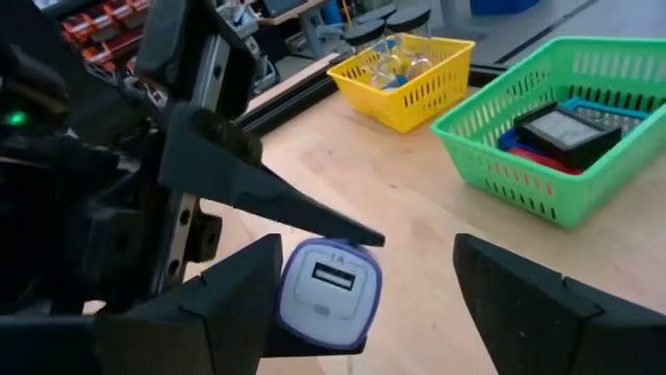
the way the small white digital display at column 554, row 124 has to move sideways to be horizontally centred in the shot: left.
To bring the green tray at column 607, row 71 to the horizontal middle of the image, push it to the left.
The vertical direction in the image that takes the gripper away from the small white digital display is down.
